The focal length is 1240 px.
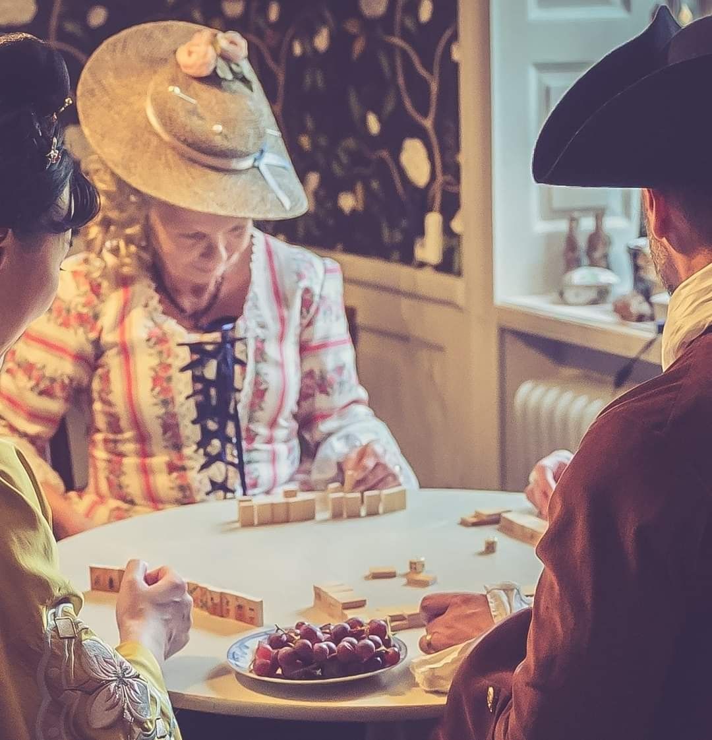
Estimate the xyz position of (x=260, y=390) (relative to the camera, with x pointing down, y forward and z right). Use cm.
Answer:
(4, 247, -19)

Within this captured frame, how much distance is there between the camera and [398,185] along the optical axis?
11.5ft

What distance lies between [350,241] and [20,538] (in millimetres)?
2707

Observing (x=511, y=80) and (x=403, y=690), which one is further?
(x=511, y=80)

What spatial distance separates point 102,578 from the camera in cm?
180

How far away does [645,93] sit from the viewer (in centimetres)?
112

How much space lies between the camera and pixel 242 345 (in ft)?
8.02

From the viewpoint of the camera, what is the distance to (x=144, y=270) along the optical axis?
2443mm

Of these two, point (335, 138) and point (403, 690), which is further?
point (335, 138)

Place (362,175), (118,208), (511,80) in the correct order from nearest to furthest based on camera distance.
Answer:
(118,208), (511,80), (362,175)

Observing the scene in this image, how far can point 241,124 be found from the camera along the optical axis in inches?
91.7

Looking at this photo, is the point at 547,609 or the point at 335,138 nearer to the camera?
the point at 547,609

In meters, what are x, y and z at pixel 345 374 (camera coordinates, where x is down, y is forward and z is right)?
(0.01, 2.60, -0.02)

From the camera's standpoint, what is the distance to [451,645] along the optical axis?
1.53 meters

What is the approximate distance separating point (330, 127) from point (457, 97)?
2.43 ft

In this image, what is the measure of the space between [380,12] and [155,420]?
160 cm

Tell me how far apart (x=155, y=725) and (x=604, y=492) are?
524 mm

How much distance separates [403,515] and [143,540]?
0.44 meters

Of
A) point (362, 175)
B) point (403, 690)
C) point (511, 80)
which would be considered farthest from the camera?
point (362, 175)

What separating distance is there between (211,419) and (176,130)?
0.55m

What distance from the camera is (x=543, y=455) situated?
3018 mm

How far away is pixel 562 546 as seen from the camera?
1116 millimetres

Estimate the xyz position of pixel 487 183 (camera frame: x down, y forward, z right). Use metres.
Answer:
(-0.46, 3.05, 0.32)
